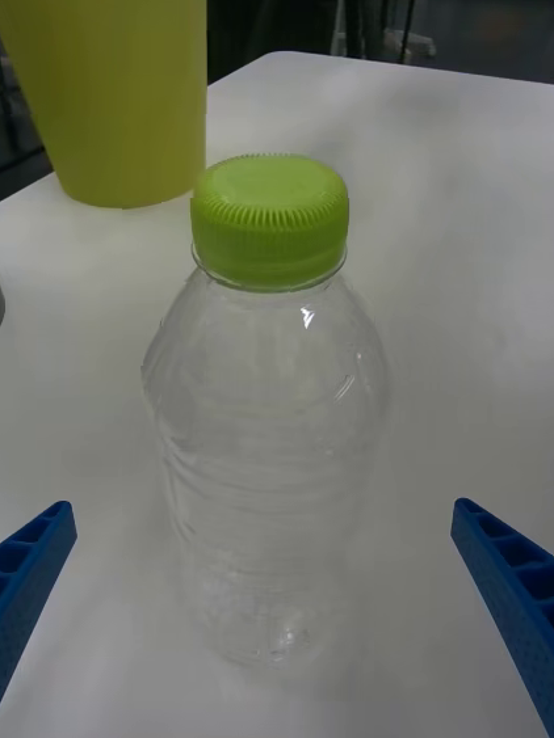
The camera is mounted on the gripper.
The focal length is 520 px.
Can you tell how far the bottle seen at 269,459 is from the camera? Close to 4.7 inches.
Give the depth of the spot at 0,207 relative to the camera. It's 20.2 inches away.
How much farther than the spot at 322,686 is the spot at 105,380 from the camera? About 4.9 inches.
which of the spot at 252,317 and the spot at 340,355 does the camera see from farther away The spot at 340,355, by depth.
Say the depth of the spot at 204,160. 21.8 inches from the camera.
Is distance camera to the spot at 89,29 smaller than 40 inches? yes
